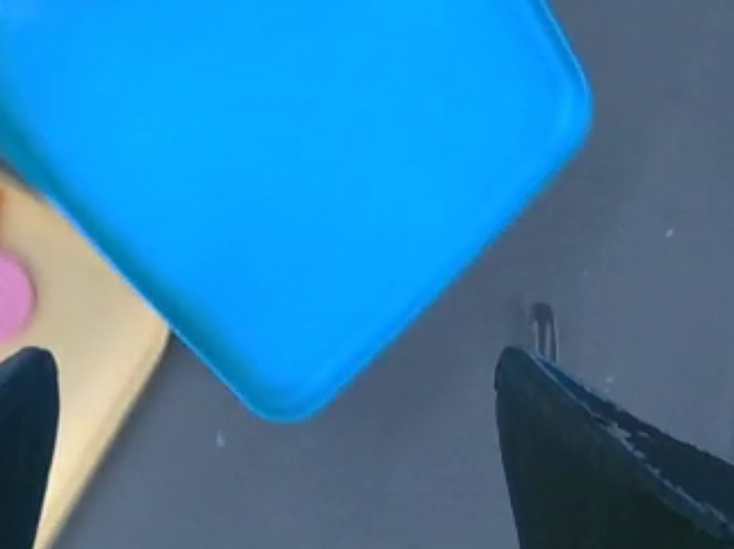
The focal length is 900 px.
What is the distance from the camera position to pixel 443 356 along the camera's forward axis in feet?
1.432

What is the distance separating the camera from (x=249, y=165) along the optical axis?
29.0 cm

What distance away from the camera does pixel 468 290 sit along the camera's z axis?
44.5 centimetres

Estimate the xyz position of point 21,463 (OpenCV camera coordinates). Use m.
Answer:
(-0.050, 0.027, 0.126)

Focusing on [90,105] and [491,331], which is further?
[491,331]

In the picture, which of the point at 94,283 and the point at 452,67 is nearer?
the point at 452,67

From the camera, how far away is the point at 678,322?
46.4 centimetres

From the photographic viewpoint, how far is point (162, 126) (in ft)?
0.893

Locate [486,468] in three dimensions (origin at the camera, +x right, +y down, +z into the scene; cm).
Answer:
(5.6, 9.2, 43.2)

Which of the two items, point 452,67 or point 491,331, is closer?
point 452,67

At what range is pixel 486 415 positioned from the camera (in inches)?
17.16

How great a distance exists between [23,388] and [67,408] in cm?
28.5

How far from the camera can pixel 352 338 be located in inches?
12.51

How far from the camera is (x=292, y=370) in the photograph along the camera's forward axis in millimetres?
308

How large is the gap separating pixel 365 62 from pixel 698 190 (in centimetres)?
24.7

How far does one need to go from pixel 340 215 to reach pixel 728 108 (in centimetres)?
28.0

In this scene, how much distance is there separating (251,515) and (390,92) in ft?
0.676
